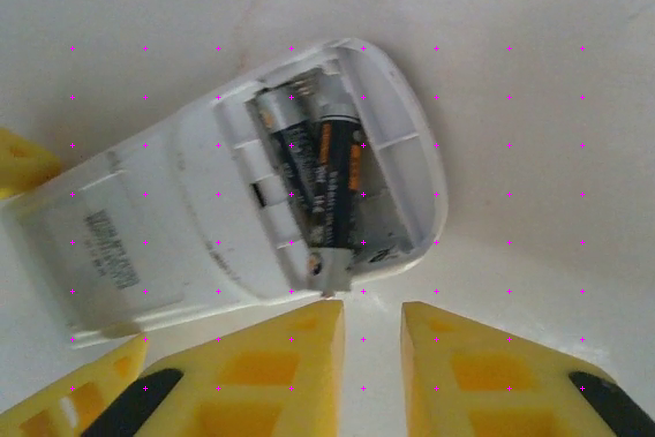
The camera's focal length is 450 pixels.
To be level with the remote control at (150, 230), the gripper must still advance 3.3 cm.
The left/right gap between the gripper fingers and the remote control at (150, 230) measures 6.1 cm to the left.
